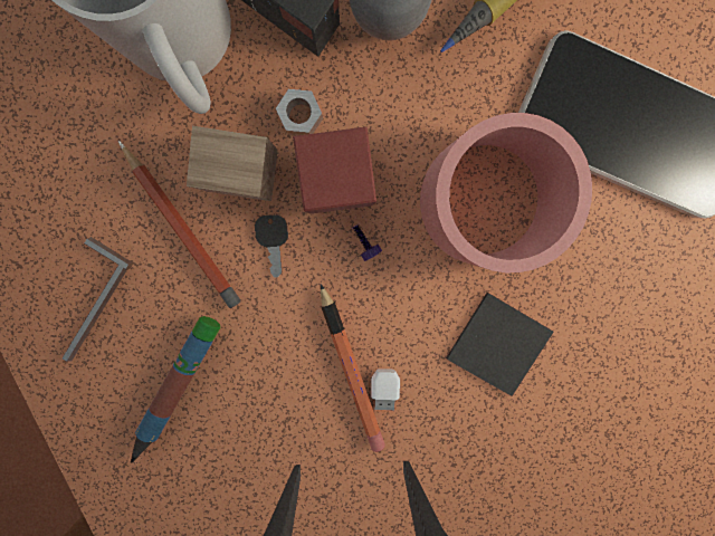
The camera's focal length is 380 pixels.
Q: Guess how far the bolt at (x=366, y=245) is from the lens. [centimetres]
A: 25.7 centimetres
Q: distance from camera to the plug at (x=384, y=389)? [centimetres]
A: 26.8 centimetres
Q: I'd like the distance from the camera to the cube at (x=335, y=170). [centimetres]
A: 21.8 centimetres
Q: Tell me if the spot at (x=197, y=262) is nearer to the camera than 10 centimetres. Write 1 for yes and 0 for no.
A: 0
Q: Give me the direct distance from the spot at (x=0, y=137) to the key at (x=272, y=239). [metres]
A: 0.193 metres
